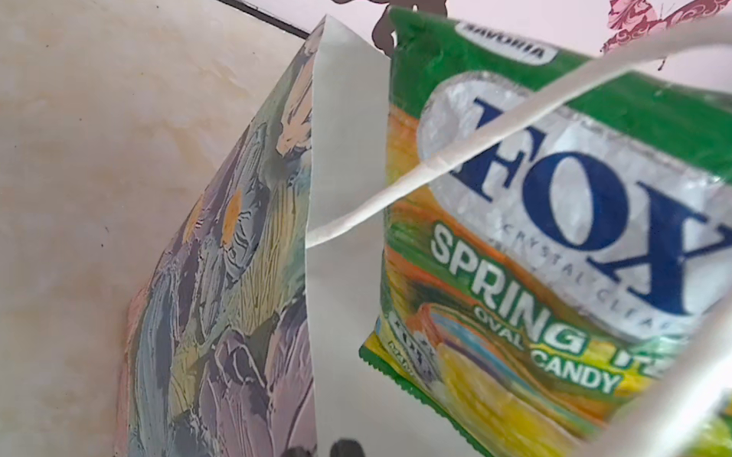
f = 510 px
The spot at pixel [189, 174] lies at roughly 42cm from the camera.
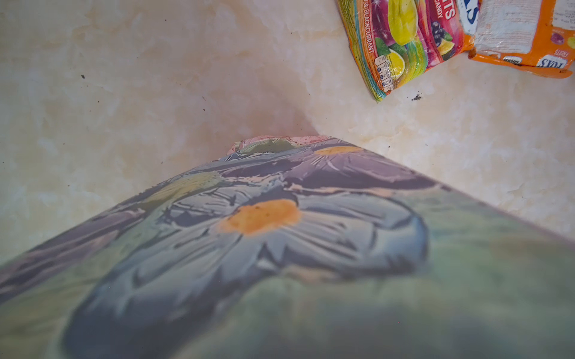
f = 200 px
The spot at pixel [90, 55] lies at roughly 23cm from the camera.
